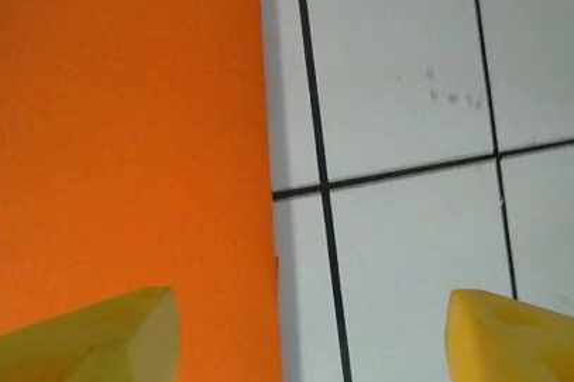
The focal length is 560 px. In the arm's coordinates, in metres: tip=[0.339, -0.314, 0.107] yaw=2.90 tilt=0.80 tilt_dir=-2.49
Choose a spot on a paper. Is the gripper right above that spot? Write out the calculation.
Paper: pixel (100, 181)
Where the gripper would land: (140, 255)
Offset right in the image ≈ -0.013 m
Offset up in the image ≈ 0.023 m
Image right, in the arm's axes = (cos(yaw), sin(yaw)) = (cos(2.90), sin(2.90)) = (-0.971, 0.239)
Image up, in the arm's axes = (-sin(yaw), cos(yaw)) = (-0.239, -0.971)
Move = offset right × image right + offset up × image up = -0.013 × (-0.971, 0.239) + 0.023 × (-0.239, -0.971) = (0.007, -0.025) m
Target = tip + move = (0.339, -0.314) + (0.007, -0.025) = (0.346, -0.339) m
Length of the move = √(0.007² + (-0.025)²) = 0.026 m
Lined up (within 0.02 m)? 0.026 ≥ 0.02, so no
